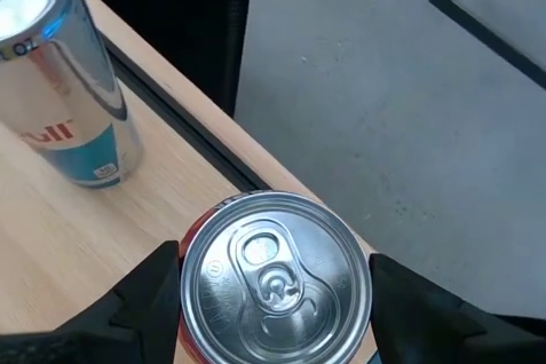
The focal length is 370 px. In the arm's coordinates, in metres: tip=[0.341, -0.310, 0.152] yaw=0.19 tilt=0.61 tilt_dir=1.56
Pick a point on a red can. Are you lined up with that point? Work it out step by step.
Red can: pixel (275, 291)
Where the gripper would land if lowered straight down: (280, 270)
Offset right in the image: about -0.004 m
Offset up in the image: about -0.006 m
Image right, in the arm's axes = (cos(yaw), sin(yaw)) = (cos(0.19), sin(0.19)) = (0.982, 0.189)
Image up, in the arm's axes = (-sin(yaw), cos(yaw)) = (-0.189, 0.982)
Move = offset right * image right + offset up * image up = -0.004 * (0.982, 0.189) + (-0.006) * (-0.189, 0.982) = (-0.003, -0.007) m
New position = tip + move = (0.341, -0.310) + (-0.003, -0.007) = (0.338, -0.317) m
Length of the move = sqrt((-0.003)^2 + (-0.007)^2) = 0.008 m
Lined up (within 0.02 m)? 0.008 < 0.02, so yes
